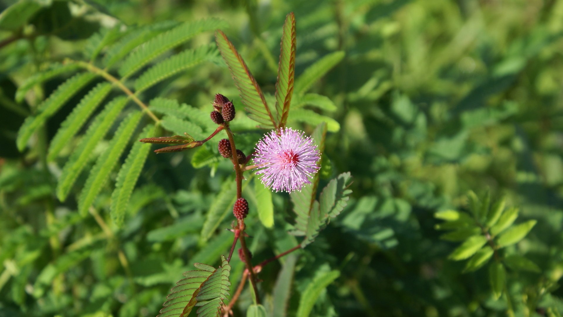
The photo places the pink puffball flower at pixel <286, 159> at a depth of 17.6 centimetres.
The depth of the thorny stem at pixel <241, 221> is 17.8 centimetres.
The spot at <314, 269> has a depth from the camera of 23.0 centimetres.
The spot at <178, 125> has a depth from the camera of 20.9 centimetres.
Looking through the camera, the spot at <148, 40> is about 24.0 centimetres away.
